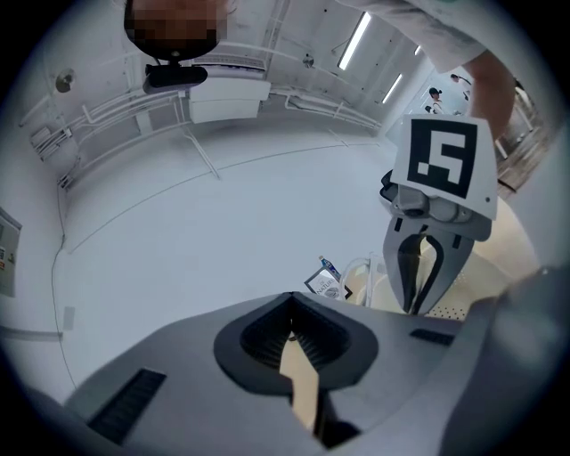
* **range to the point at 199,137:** 129 cm
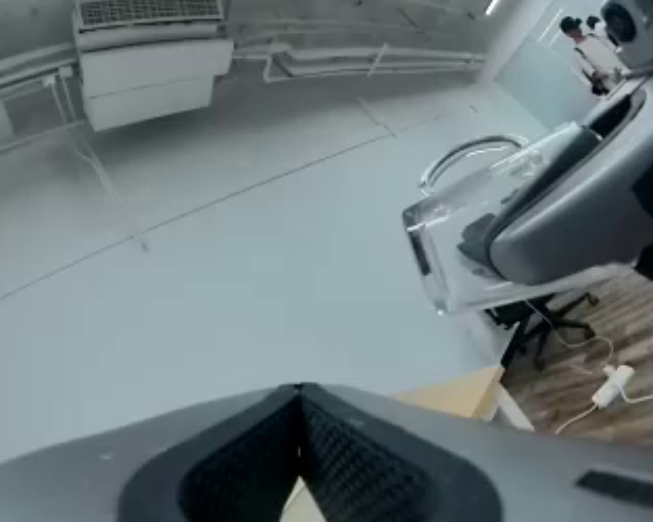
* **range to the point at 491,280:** 13 cm
